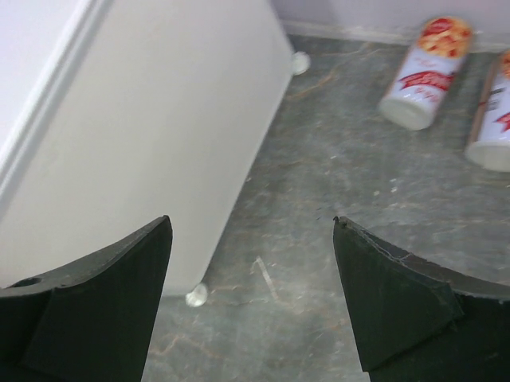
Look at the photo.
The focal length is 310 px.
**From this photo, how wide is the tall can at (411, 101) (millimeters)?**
Around 62 millimeters, I'd say.

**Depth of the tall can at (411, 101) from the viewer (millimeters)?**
About 358 millimeters from the camera.

